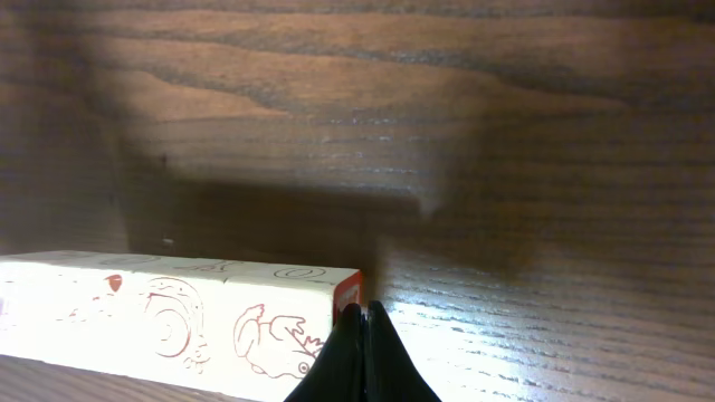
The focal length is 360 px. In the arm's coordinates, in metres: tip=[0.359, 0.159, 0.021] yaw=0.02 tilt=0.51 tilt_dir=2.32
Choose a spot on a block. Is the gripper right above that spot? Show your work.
Block: pixel (215, 325)
Spot straight below the gripper: (384, 297)
Offset right in the picture: about -0.030 m
Offset up in the picture: about 0.004 m
Picture right, in the arm's axes = (cos(yaw), sin(yaw)) = (cos(0.02), sin(0.02)) = (1.000, 0.020)
Picture up, in the arm's axes = (-sin(yaw), cos(yaw)) = (-0.020, 1.000)
Move = offset right * picture right + offset up * picture up = -0.030 * (1.000, 0.020) + 0.004 * (-0.020, 1.000) = (-0.030, 0.003) m
Goal = tip + move = (0.359, 0.159) + (-0.030, 0.003) = (0.329, 0.162) m
Length of the move = sqrt((-0.030)^2 + 0.003^2) = 0.030 m
Lined up (within 0.02 m)? 0.030 >= 0.02, so no
